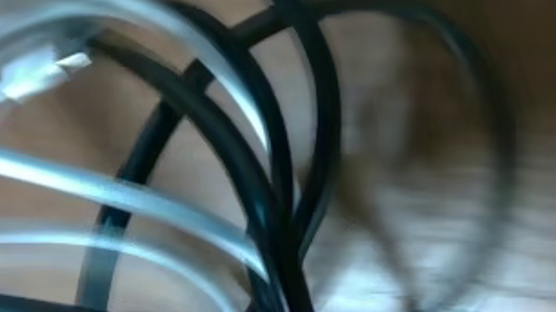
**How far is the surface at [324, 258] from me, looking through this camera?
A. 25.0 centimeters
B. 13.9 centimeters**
B

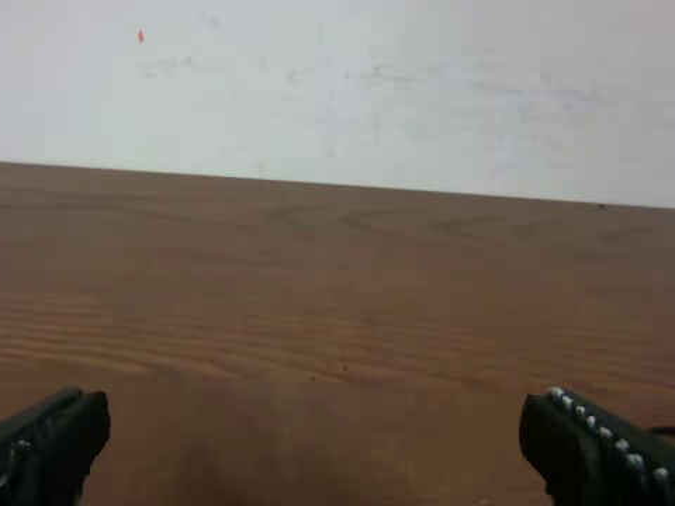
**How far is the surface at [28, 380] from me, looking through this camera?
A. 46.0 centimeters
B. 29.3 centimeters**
B

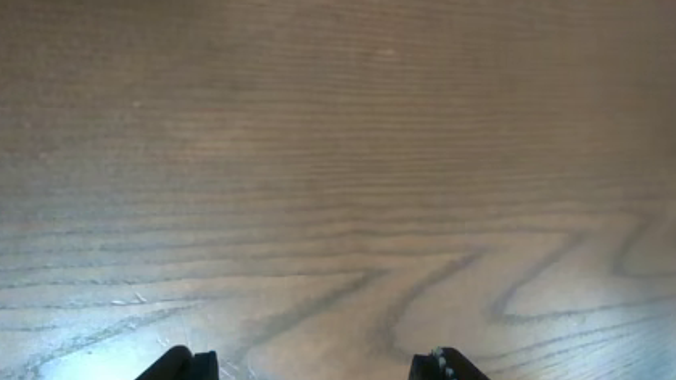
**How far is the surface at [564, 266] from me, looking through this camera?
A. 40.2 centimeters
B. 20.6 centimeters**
A

